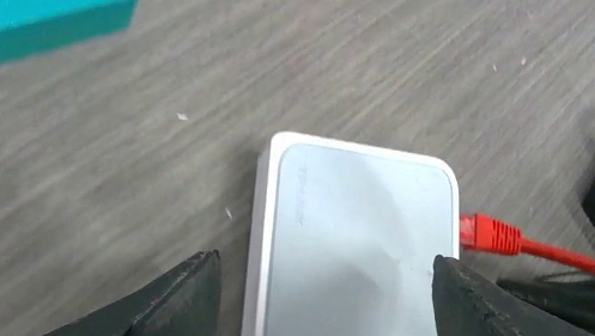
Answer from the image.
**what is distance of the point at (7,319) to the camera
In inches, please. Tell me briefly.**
The range from the camera to the point at (7,319) is 6 inches.

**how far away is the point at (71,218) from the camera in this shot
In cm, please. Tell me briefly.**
In this image, the depth of the point at (71,218) is roughly 16 centimetres.

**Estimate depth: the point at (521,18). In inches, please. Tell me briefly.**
The camera is separated from the point at (521,18) by 10 inches.

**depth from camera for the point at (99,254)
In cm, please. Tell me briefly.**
The point at (99,254) lies at roughly 16 centimetres from the camera.

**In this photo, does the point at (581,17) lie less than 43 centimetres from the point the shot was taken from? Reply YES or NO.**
YES

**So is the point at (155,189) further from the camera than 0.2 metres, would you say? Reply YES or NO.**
NO

